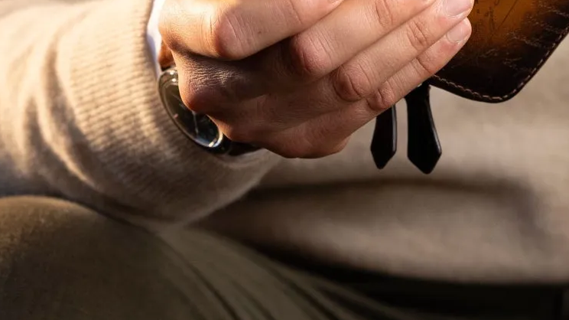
> Camera-to-wristwatch range? Tell me briefly.
Looks like 107.9 centimeters.
> How far back from the lens is pixel (x=214, y=24)? Answer in a sentence.
The camera is 99.0 centimeters from pixel (x=214, y=24).
> Estimate the distance from the camera to pixel (x=146, y=171). Tell me briefly.
109.2 centimeters from the camera.
> Tell me the distance between the camera and pixel (x=125, y=192). Tell me briefly.
110.6 centimeters, roughly.
> Find the distance between pixel (x=520, y=14) and the camera. Tell me briefly.
Approximately 104.4 centimeters.
> I'd like to know the distance between pixel (x=520, y=14) and the wristwatch located at (x=196, y=120). Answer in a sentence.
It comes to 16.0 centimeters.
